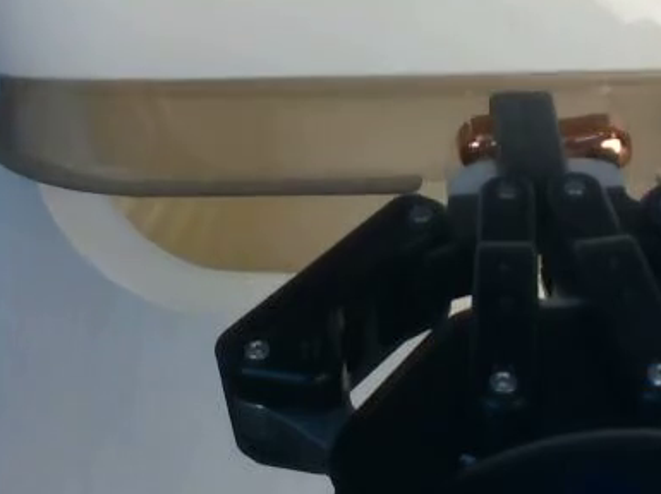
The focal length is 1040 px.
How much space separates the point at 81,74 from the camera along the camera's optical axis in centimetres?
26.0

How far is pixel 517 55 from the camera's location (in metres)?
0.247

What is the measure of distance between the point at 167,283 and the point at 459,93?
189mm

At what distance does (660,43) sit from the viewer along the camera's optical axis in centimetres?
24.5

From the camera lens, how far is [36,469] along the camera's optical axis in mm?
618

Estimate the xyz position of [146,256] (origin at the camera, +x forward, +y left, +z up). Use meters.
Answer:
(0.413, 0.072, -0.004)

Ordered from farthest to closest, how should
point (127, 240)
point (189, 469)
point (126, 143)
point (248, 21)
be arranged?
point (189, 469) → point (127, 240) → point (126, 143) → point (248, 21)

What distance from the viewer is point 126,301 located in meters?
0.576

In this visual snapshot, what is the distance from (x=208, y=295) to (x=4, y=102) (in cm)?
14.8

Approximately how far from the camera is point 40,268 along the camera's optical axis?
57.4 cm

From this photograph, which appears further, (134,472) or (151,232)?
(134,472)

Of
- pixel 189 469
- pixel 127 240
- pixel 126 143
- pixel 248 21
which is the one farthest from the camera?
pixel 189 469

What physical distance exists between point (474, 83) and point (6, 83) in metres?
0.123

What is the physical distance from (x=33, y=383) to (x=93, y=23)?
1.254 feet

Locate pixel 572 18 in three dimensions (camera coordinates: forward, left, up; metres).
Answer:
(0.244, -0.056, 0.053)

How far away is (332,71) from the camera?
251 mm

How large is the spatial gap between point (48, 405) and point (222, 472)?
10.6 cm

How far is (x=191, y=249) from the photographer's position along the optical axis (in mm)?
422

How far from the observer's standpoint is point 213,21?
25.1 cm

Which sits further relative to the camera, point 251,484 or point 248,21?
point 251,484

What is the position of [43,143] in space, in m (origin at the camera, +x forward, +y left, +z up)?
(0.276, 0.074, 0.027)
